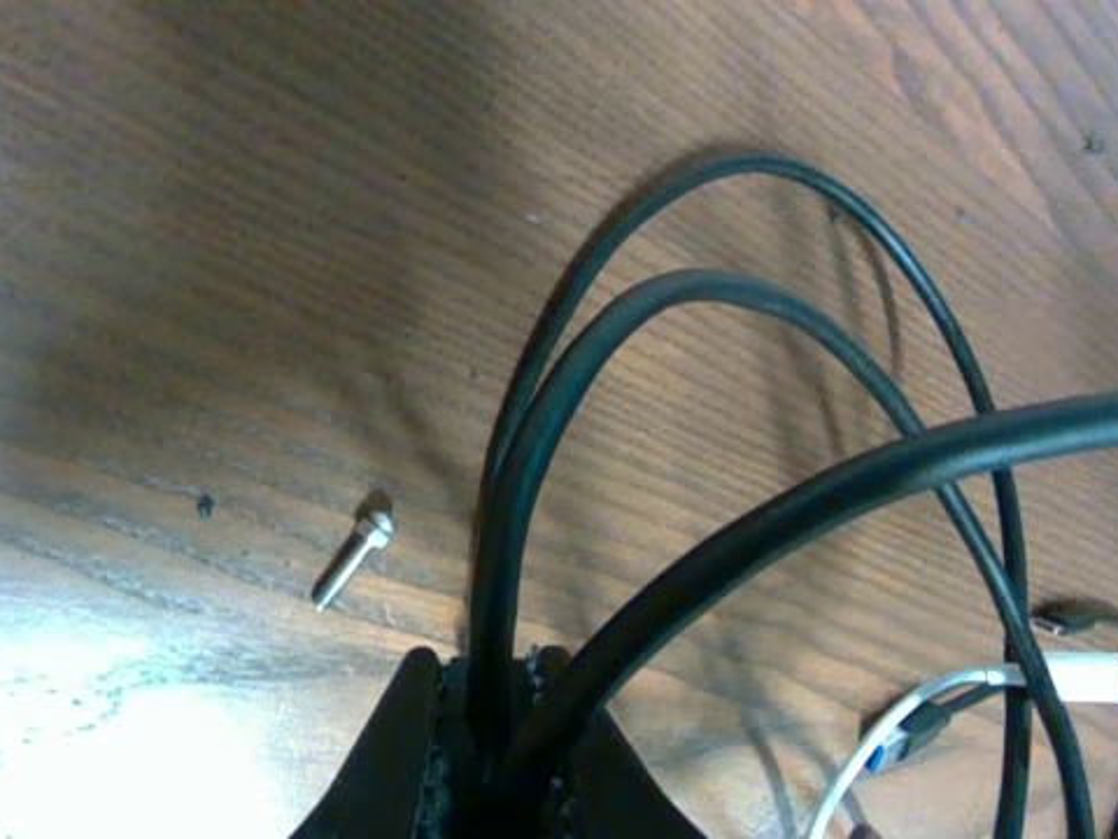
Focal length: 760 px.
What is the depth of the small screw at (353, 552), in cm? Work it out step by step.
True span ~ 2.2 cm
Edge pixels: (312, 594), (389, 516)
Span in pixels = sqrt((389 - 312)**2 + (594 - 516)**2) = 110 px
Distance = focal length * true span / span in pixels = 760 * 2.2 / 110 = 15.2 cm
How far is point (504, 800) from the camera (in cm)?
7.3
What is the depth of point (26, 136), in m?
0.120
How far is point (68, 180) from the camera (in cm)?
12.4
